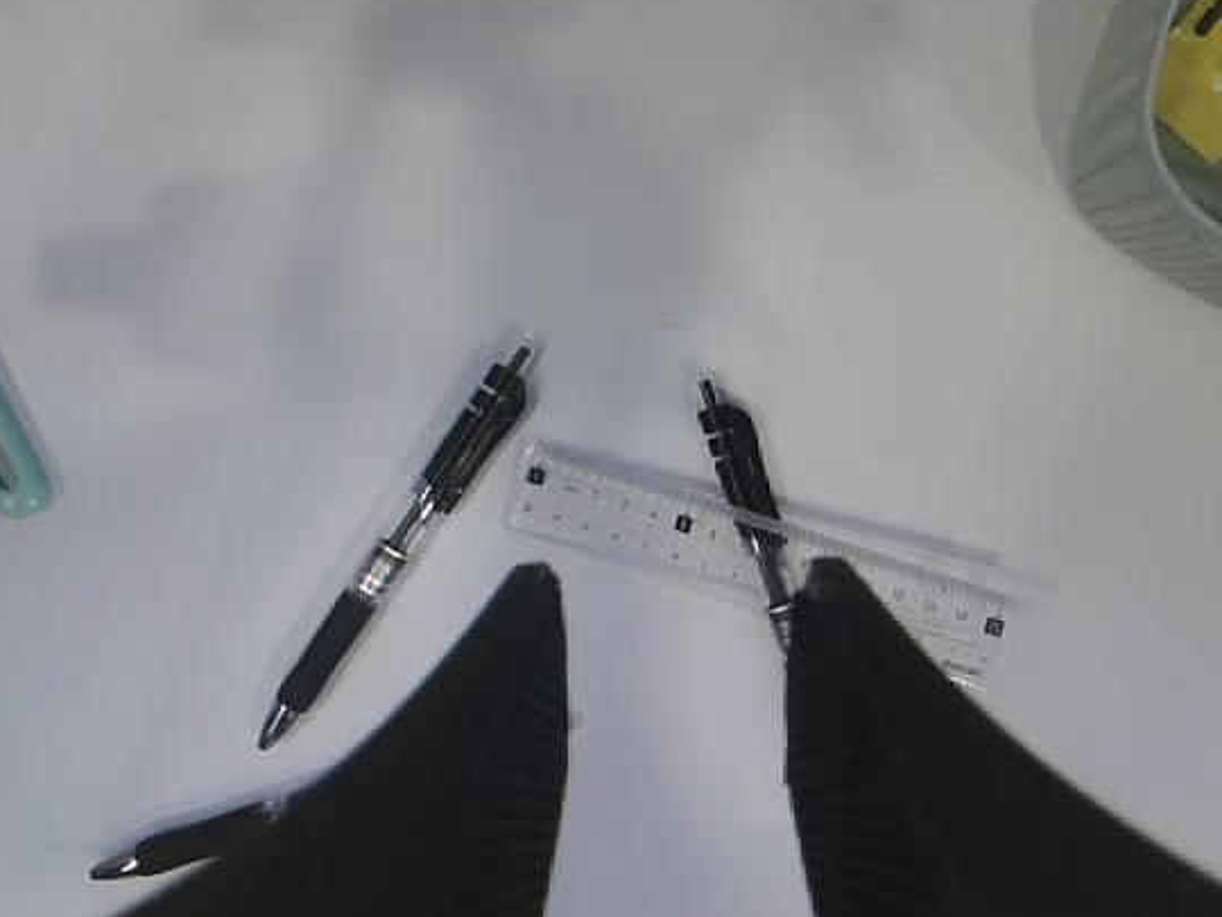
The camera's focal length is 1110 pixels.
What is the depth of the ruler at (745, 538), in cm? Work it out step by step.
True span ~ 17.1 cm
Edge pixels: (520, 461), (1023, 634)
Apparent span = sqrt((1023 - 520)**2 + (634 - 461)**2) = 532 px
Distance from the camera = focal length * true span / apparent span = 1110 * 17.1 / 532 = 35.7 cm
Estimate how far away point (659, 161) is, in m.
0.362
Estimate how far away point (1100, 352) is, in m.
0.361
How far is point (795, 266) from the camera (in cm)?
36.1
